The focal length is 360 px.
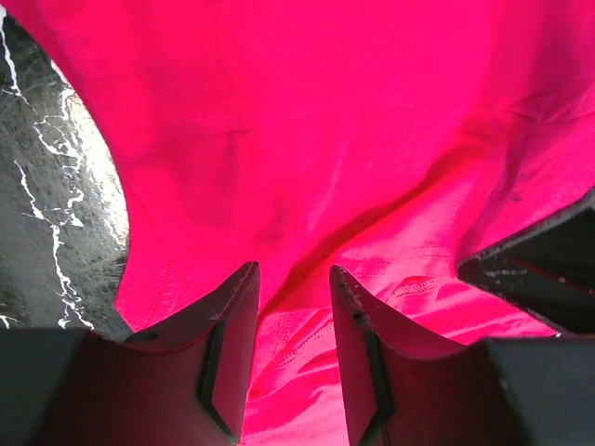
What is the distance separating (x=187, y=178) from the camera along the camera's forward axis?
153 mm

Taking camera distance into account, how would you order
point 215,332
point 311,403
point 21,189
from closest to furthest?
1. point 215,332
2. point 21,189
3. point 311,403

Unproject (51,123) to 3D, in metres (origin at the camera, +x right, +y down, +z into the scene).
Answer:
(-0.093, -0.039, 0.135)

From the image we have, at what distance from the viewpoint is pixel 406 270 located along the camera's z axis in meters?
0.208

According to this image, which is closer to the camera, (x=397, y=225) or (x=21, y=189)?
(x=21, y=189)

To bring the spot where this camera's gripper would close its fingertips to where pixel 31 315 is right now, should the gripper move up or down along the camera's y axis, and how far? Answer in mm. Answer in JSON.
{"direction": "down", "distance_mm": 22}

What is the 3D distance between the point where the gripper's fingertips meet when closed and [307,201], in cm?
3.7

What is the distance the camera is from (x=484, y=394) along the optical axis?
0.035m

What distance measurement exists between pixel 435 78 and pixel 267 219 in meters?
0.102

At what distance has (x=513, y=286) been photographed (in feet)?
0.598

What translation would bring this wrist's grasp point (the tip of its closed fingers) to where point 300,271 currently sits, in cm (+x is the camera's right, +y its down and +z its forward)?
(0.3, 0.4, 3.9)

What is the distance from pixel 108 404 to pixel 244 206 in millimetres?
126

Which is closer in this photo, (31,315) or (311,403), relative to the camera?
(31,315)

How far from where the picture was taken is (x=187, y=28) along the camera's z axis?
0.130 metres

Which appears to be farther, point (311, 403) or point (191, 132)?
point (311, 403)

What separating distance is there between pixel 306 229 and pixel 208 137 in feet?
0.201

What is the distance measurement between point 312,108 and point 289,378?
0.161 m

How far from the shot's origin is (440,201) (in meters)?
0.189

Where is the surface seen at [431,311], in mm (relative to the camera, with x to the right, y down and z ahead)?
(91, 58, 247)

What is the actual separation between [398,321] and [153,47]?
123 mm

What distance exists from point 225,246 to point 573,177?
0.223m

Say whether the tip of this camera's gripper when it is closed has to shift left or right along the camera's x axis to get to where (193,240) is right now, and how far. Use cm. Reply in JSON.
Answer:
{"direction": "left", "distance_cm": 4.6}

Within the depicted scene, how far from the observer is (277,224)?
170 millimetres

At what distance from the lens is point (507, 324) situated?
271mm

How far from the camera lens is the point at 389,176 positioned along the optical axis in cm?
18.0

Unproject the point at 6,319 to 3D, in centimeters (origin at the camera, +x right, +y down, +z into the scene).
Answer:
(-13.5, 4.3, 16.5)

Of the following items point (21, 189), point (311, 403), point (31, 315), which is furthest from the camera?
point (311, 403)
